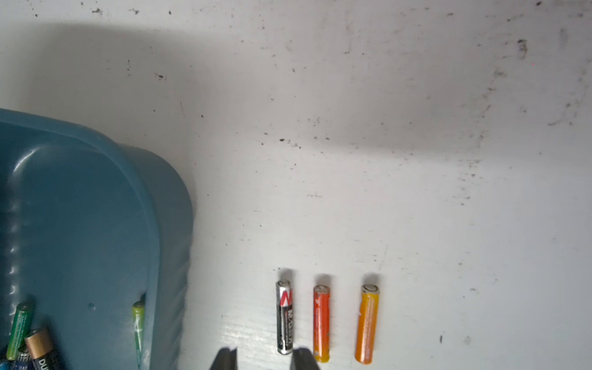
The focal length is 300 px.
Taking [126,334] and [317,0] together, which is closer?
[317,0]

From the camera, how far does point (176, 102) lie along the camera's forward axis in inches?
7.02

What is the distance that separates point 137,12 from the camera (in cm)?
17.5

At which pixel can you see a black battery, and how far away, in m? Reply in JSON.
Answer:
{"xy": [284, 317], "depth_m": 0.178}

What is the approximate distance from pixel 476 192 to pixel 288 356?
0.470 ft

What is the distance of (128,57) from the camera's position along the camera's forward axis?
0.18 m

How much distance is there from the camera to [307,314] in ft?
0.61

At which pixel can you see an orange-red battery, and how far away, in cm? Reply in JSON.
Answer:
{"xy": [322, 323], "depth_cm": 17.8}

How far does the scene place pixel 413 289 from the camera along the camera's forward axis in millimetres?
182

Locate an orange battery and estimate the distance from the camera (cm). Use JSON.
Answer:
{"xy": [367, 323], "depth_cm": 17.7}

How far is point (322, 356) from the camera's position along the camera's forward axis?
18.0 cm

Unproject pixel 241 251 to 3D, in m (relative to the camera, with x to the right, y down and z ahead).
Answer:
(-0.036, 0.040, 0.185)

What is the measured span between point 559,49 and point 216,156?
185 millimetres

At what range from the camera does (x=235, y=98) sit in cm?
17.7

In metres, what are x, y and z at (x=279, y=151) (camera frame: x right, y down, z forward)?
(-0.011, -0.019, 0.178)

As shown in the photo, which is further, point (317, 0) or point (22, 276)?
point (22, 276)

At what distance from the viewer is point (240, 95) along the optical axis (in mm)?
177

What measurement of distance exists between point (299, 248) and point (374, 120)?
0.268 feet
